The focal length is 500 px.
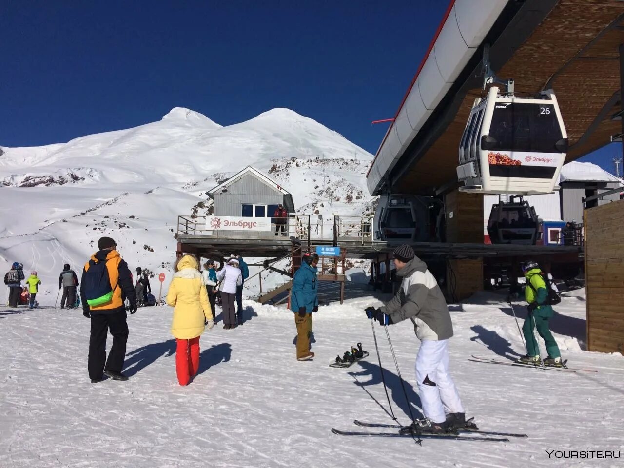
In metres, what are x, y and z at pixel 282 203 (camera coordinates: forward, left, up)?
(31.00, 1.80, 1.92)

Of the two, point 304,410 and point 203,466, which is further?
point 304,410

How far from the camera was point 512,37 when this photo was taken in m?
9.62

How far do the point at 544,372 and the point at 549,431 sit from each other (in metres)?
3.49

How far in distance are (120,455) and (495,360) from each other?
7260mm

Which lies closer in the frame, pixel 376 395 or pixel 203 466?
pixel 203 466

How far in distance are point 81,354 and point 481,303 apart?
574 inches

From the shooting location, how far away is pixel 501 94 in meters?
9.73

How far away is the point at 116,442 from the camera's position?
417cm

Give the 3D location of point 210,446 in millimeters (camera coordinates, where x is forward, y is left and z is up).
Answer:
(4180, 845, -1774)

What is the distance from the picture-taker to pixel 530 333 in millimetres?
8438

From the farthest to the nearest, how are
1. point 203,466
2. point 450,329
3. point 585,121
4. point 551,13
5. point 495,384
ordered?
1. point 585,121
2. point 551,13
3. point 495,384
4. point 450,329
5. point 203,466

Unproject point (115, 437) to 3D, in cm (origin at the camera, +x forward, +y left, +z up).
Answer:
(430, 169, -175)

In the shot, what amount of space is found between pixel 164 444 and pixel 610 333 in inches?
357

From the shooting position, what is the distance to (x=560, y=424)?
5.00 meters

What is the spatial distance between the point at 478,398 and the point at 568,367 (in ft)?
9.71

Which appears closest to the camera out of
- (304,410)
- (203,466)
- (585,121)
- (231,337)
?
(203,466)

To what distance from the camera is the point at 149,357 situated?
8.22m

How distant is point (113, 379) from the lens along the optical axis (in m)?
6.39

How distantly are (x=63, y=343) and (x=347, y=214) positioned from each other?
48247 mm

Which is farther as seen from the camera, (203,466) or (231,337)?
(231,337)

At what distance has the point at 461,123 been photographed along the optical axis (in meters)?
14.4

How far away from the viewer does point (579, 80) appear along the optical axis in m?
11.7
